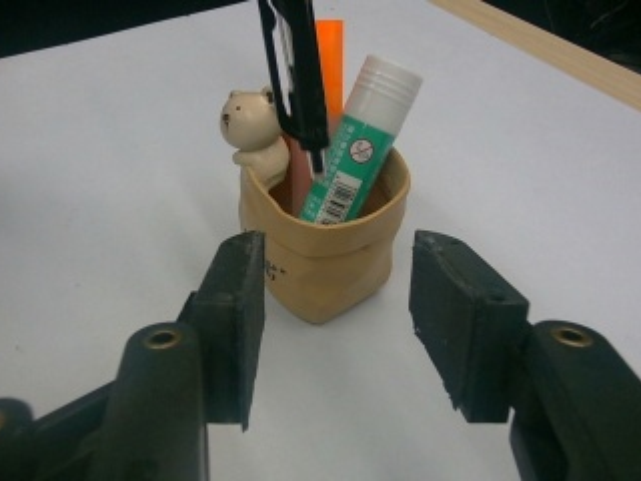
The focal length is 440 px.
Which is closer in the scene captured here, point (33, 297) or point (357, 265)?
point (357, 265)

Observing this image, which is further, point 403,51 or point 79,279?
point 403,51

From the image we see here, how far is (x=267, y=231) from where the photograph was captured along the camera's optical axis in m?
0.184

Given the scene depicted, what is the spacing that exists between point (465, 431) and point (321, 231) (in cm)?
11.1

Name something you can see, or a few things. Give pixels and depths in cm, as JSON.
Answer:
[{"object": "orange marker", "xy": [331, 61], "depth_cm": 18.6}, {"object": "green-and-white glue stick", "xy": [357, 141], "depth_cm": 17.6}]

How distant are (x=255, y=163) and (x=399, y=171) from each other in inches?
2.43

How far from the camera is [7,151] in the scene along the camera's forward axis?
0.306 meters

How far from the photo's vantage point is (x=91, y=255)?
0.812ft

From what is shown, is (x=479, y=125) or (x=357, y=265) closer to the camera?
(x=357, y=265)

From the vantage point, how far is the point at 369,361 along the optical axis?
0.212 metres

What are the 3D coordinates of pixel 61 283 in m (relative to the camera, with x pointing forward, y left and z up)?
(0.235, 0.145, -0.024)

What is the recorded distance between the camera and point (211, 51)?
406 mm

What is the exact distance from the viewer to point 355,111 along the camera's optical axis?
17.5 centimetres

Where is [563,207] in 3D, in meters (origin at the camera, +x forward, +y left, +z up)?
(0.284, -0.155, 0.021)

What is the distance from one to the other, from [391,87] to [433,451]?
0.497ft

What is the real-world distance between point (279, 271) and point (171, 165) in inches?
5.86

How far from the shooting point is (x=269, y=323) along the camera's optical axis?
0.730 ft

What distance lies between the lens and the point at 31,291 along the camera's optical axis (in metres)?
0.230
